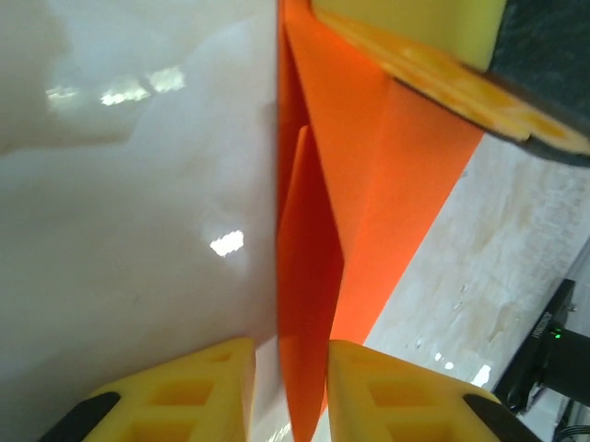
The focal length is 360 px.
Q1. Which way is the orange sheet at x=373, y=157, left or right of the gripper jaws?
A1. Compared with the jaws, the orange sheet at x=373, y=157 is off to the right.

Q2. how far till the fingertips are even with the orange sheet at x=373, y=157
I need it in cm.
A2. Along the tool axis, the orange sheet at x=373, y=157 sits beyond the tool tip by 3.8 cm.

